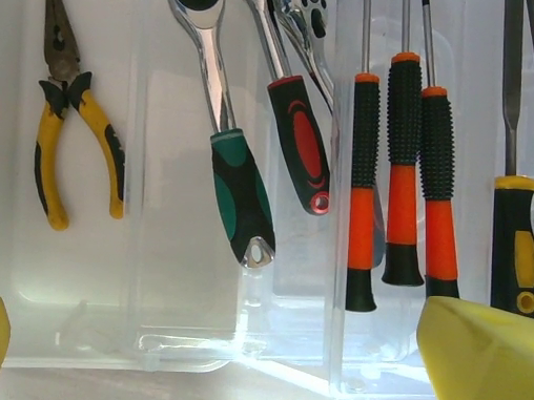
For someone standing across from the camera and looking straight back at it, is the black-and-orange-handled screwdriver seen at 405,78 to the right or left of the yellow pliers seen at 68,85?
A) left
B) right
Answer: A) left
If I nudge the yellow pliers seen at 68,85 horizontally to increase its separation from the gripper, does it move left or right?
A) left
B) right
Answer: A) left
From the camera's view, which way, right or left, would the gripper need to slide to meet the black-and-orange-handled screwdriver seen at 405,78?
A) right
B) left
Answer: A) right
